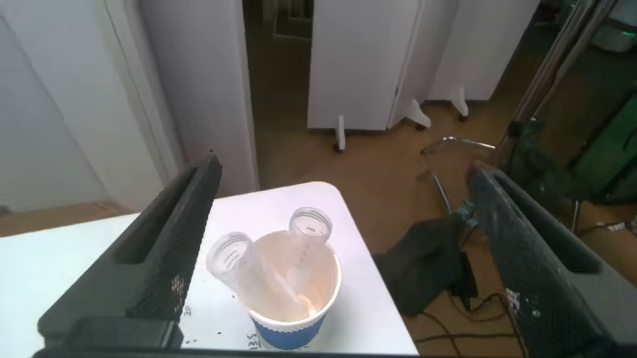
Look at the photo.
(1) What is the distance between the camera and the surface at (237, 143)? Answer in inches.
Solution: 45.3 in
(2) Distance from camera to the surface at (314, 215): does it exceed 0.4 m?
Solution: No
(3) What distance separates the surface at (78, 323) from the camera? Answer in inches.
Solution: 2.4 in
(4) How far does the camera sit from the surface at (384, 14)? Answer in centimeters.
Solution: 120.8 cm
